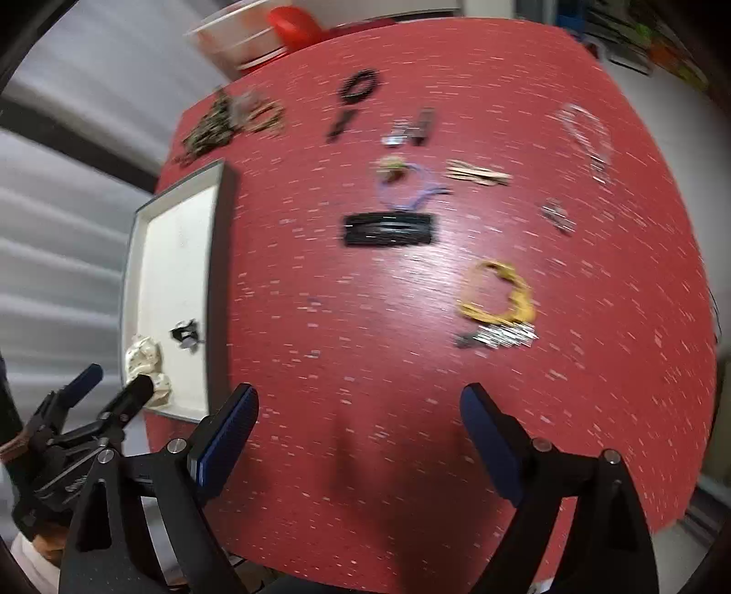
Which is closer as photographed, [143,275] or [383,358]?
[383,358]

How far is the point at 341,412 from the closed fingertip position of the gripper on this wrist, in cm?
10.6

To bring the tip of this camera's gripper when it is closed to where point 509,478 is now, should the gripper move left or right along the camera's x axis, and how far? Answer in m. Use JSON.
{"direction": "right", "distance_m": 0.045}

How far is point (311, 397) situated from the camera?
23.4cm

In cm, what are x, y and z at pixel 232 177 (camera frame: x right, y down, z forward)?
(-14.7, -15.9, 28.0)

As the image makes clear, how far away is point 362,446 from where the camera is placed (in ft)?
0.708

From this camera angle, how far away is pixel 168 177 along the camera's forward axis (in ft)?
1.179

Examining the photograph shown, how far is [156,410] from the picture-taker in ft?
0.892

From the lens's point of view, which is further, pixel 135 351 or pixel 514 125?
pixel 135 351

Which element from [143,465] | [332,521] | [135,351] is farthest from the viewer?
[135,351]

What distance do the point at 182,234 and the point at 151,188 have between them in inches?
17.99

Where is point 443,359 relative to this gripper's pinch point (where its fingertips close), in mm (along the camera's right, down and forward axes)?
(64, -1, 76)

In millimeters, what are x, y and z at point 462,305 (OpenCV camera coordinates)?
(77, -6, 200)

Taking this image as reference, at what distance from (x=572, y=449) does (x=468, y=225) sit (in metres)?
0.209

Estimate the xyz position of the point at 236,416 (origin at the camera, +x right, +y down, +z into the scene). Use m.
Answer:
(-0.044, 0.038, 0.092)

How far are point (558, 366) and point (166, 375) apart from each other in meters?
0.418

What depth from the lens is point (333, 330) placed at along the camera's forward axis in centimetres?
23.4

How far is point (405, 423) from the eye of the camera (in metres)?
0.208

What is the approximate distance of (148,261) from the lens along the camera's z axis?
0.334m

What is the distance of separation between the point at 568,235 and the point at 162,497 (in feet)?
0.949

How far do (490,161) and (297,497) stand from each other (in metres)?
0.364

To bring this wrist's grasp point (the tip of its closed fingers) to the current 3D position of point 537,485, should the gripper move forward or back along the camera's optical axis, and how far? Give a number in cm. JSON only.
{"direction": "back", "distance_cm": 7.5}

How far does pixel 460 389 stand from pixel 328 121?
12.03 inches

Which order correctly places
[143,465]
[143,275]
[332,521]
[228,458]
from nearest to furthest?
[143,465] → [228,458] → [332,521] → [143,275]

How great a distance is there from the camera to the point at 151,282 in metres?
0.323

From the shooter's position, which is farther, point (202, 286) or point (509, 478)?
point (202, 286)

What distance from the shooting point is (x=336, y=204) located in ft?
0.813
